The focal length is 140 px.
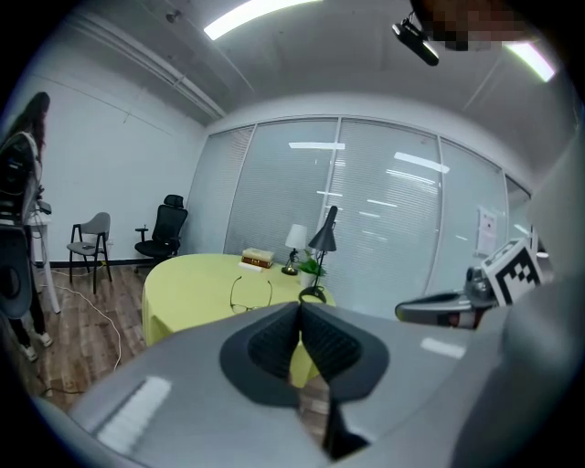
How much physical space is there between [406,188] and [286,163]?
1214mm

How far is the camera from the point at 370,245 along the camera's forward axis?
1.097m

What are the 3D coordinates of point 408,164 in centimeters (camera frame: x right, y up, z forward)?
(106.0, 63.8, 100.5)

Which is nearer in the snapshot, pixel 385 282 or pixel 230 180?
pixel 385 282

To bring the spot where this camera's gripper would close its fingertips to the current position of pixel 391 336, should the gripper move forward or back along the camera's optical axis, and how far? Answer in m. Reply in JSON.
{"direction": "back", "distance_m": 0.064}

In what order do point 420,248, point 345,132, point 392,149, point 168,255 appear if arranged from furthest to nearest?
point 168,255 > point 345,132 > point 392,149 > point 420,248

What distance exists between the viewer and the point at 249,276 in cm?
77.9

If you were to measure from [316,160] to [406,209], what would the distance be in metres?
0.967

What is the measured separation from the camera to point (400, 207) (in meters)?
1.025

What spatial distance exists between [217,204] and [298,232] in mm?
1353

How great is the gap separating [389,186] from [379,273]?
784 mm

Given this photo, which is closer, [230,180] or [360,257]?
[360,257]

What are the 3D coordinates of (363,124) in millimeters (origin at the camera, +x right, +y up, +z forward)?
(720, 1146, 1152)

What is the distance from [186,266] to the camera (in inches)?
25.36

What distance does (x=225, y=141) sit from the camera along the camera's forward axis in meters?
1.780

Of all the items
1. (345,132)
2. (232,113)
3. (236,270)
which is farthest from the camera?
(232,113)

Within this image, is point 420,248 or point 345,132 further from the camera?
point 345,132

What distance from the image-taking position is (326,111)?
1284 millimetres

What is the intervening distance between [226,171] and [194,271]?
5.127 feet

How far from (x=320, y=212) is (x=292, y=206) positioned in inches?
11.12

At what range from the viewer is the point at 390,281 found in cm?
101.7

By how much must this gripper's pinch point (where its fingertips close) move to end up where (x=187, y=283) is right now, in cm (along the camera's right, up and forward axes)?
(-47.9, -17.2, 38.5)

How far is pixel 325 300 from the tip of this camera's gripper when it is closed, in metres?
0.646

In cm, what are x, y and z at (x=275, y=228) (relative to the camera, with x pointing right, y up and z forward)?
(-20.1, 4.7, 139.3)

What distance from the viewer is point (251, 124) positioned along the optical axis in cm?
160.8

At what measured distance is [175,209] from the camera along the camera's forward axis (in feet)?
5.595

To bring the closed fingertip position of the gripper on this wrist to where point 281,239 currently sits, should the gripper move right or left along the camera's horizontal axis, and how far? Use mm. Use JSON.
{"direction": "left", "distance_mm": 150}
